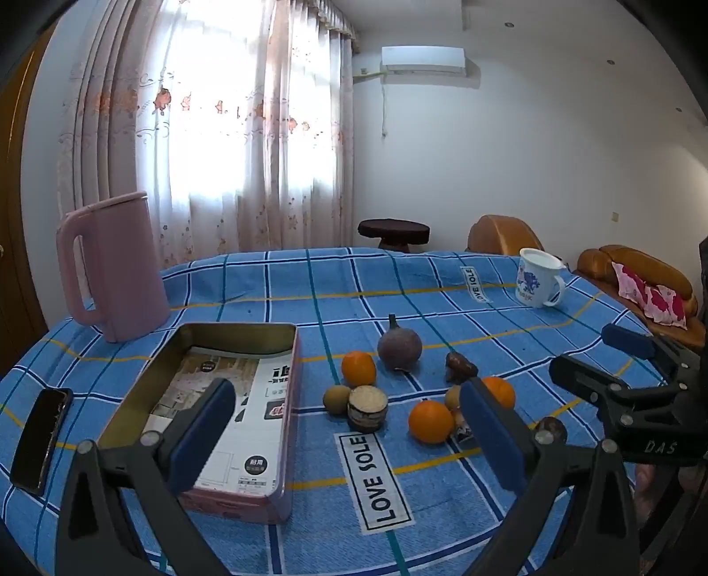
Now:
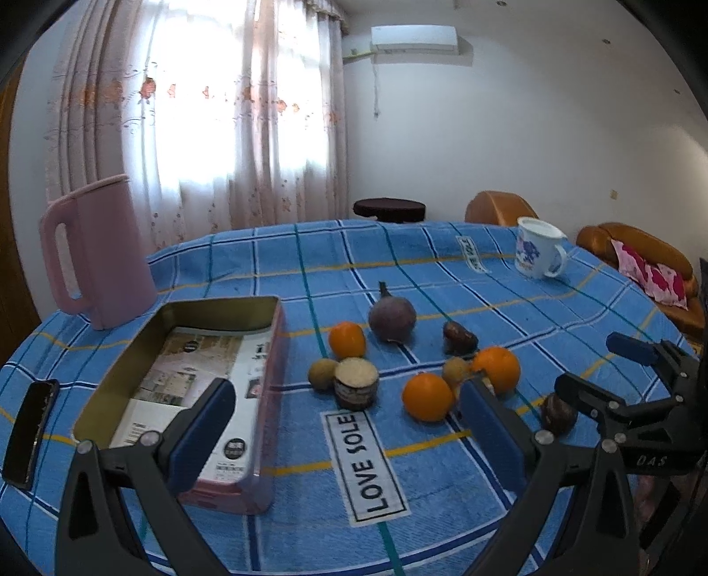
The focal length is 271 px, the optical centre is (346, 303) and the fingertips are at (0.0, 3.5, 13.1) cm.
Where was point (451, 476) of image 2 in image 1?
[450, 491]
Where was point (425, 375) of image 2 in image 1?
[428, 402]
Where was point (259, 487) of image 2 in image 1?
[283, 500]
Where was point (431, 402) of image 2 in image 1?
[433, 426]
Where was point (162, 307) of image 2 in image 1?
[180, 327]
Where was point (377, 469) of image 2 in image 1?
[386, 484]
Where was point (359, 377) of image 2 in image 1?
[371, 404]
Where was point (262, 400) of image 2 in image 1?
[286, 423]
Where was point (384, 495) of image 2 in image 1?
[392, 507]
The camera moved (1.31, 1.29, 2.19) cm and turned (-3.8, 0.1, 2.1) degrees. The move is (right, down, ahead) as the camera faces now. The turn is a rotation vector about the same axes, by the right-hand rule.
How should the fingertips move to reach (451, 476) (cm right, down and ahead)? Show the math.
Match in image 1: (450, 491)
Lens distortion: too large to triangulate
Estimated depth ≈ 14.2 cm
Right of the camera ≈ 7.0 cm
Down from the camera ≈ 11.4 cm
Offset = (right, down, depth) − fingertips = (7.0, 11.4, 14.2) − (0.0, 3.5, 13.1) = (7.0, 7.9, 1.1) cm
Would closing now pinch that exact spot? no
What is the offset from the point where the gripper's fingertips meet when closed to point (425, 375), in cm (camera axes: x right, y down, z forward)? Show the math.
Match in image 1: (428, 402)
Lens distortion: small
Corrected for the turn = (428, 402) rotated by (3.8, -0.1, -2.1) degrees = (429, 379)
Shift in x = 429 − 425 = 4 px, too small to triangulate
Estimated depth ≈ 19.3 cm
Right of the camera ≈ 6.0 cm
Down from the camera ≈ 5.5 cm
Offset = (right, down, depth) − fingertips = (6.0, 5.5, 19.3) − (0.0, 3.5, 13.1) = (6.0, 2.0, 6.2) cm
Would closing now pinch that exact spot? no
